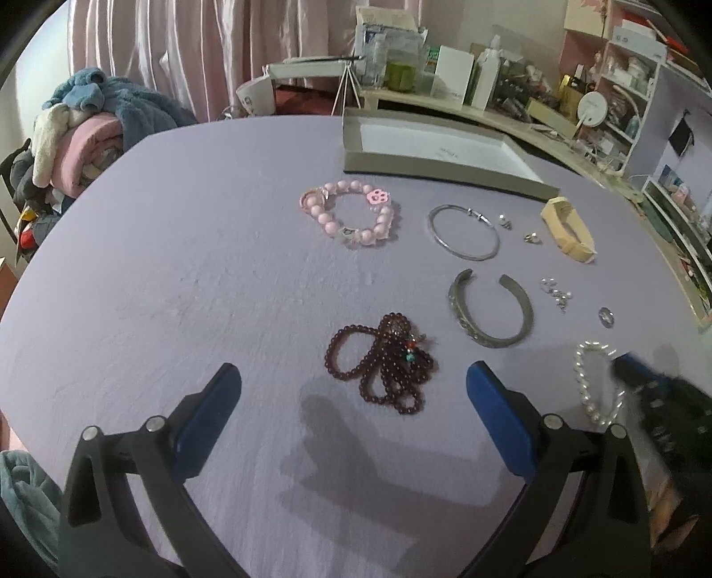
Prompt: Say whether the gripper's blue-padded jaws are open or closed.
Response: The jaws are open, with a wide gap between them.

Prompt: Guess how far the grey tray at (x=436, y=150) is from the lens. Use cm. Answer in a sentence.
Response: Its depth is about 34.2 cm.

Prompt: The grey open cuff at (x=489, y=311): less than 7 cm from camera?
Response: nope

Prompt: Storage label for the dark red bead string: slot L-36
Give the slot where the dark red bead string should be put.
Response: Slot L-36

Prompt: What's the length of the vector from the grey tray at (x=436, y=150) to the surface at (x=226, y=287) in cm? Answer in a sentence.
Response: They're about 32.9 cm apart.

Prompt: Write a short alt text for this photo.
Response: Bracelets and other small pieces of jewelry are spread out on a pale cloth-covered table in front of a gripper.

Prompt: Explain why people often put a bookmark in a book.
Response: A bookmark lets them quickly find the page where they stopped reading.

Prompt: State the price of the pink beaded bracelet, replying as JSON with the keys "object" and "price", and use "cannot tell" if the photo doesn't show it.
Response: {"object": "pink beaded bracelet", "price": "cannot tell"}

